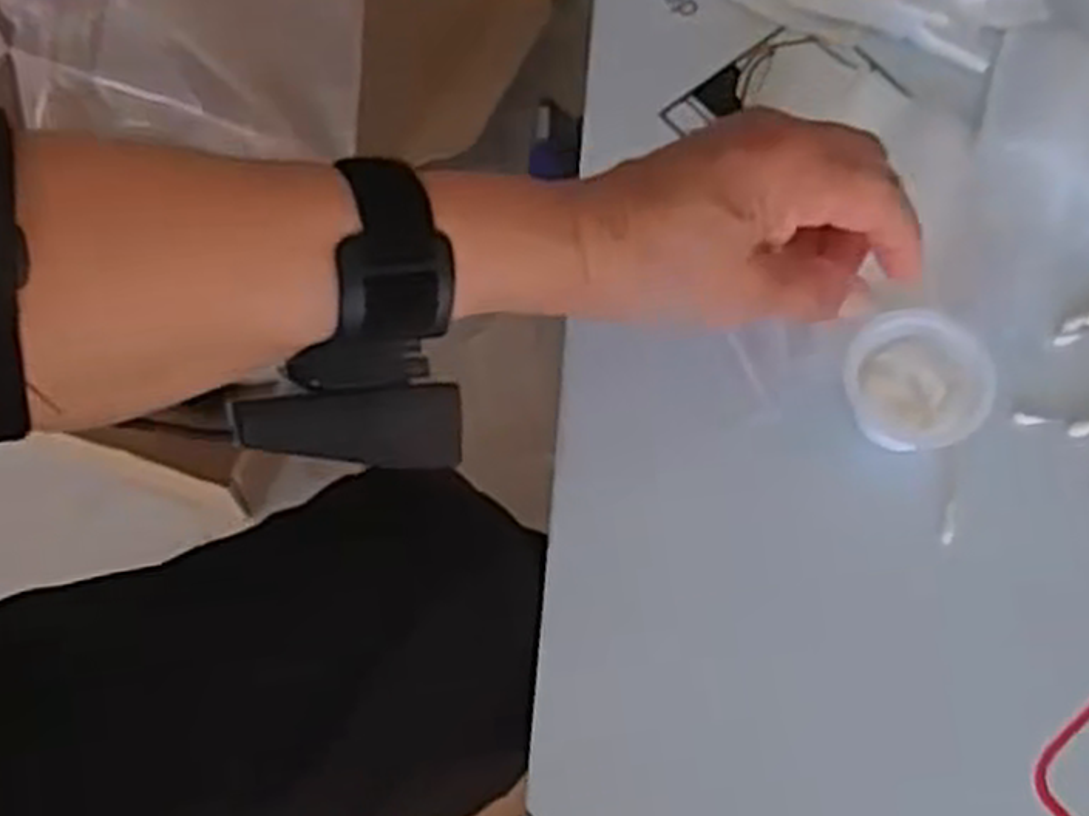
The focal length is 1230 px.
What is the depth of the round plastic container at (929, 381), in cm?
46.3
